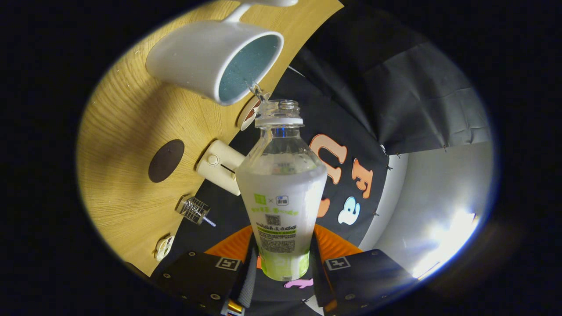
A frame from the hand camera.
The camera's distance to the dark round flat disc at [166, 160] is greater than its distance to pixel [254, 228] by 0.091 metres.
Seen from the camera, the bottle at [281, 193] lies at a depth of 0.073 metres.
The depth of pixel [289, 200] is 0.075 metres.
The distance between the lens and pixel [365, 143] is 1.112 metres.
Measured point to point, the bottle at [281, 193] and the dark round flat disc at [166, 160] are 0.237 metres apart.
Pixel [323, 92] appears at a camera distance of 0.933 metres.
Judging by eye, pixel [342, 87] is 0.817 metres from the camera.
